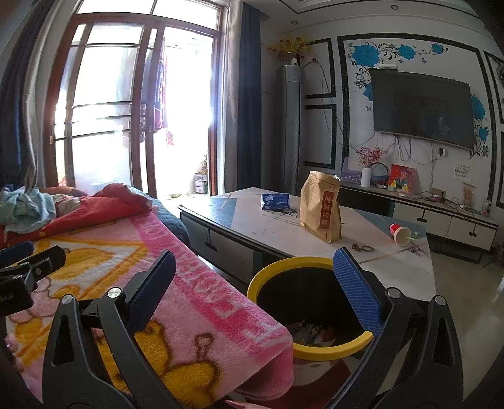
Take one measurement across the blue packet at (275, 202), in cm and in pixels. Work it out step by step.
Actual span ≈ 15.5 cm
Opposite edges: (260, 202), (288, 202)
Span in pixels = 288 − 260 = 28 px
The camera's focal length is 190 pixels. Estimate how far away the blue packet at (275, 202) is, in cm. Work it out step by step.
Depth = focal length × actual span ÷ span in pixels = 190 × 15.5 ÷ 28 = 105.2 cm
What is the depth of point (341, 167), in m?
2.129
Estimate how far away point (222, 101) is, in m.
1.771
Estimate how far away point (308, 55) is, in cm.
200.1
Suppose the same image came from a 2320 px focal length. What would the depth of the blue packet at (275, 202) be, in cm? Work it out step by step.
Depth = focal length × actual span ÷ span in pixels = 2320 × 15.5 ÷ 28 = 1284.3 cm
